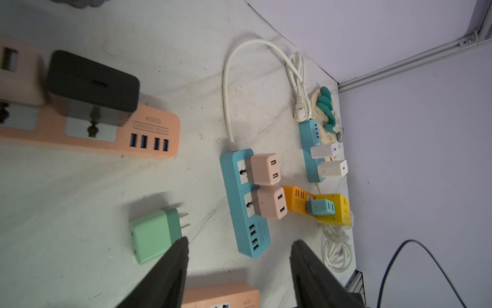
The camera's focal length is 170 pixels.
Question: Along the approach direction, how far must the gripper still advance to reach the black charger at (92, 82) (centimeters)?
Answer: Around 6.2cm to go.

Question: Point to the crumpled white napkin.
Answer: This photo doesn't show any crumpled white napkin.

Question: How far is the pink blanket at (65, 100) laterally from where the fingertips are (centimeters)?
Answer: This photo doesn't show any pink blanket.

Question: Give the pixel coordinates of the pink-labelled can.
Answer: I don't see any pink-labelled can in this image.

